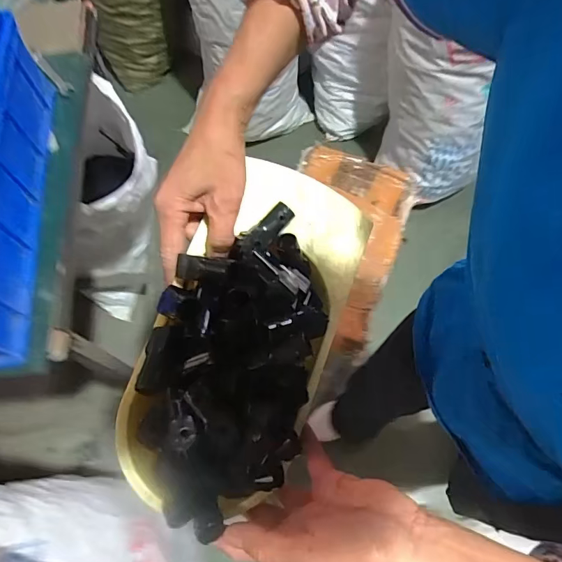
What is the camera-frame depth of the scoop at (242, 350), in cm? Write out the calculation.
Edges: (310, 177), (171, 523)
Actual size across the line of sight ≈ 30.2 cm
Size in the image = √((310 - 171)² + (523 - 177)²) = 373 px
Focal length ≈ 430 px
Depth = focal length · actual size / size in the image = 430 · 30.2 / 373 = 34.8 cm
